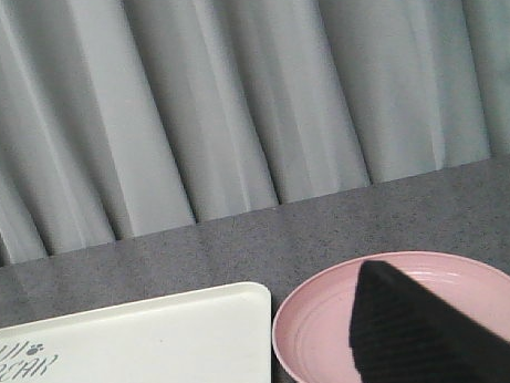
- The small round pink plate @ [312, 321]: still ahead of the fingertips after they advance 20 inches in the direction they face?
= No.
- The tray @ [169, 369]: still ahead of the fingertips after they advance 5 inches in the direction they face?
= Yes.
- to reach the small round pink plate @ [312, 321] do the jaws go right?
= Yes.
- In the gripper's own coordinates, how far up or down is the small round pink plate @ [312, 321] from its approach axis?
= Down by 9.6 inches.
